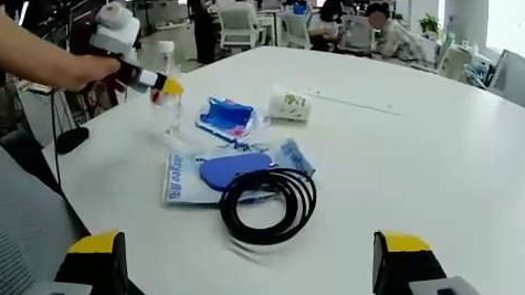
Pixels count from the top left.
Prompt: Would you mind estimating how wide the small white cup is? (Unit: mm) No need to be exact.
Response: approximately 59 millimetres

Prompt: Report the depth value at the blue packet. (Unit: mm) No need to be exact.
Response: approximately 476 millimetres

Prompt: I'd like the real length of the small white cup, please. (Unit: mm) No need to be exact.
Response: approximately 86 millimetres

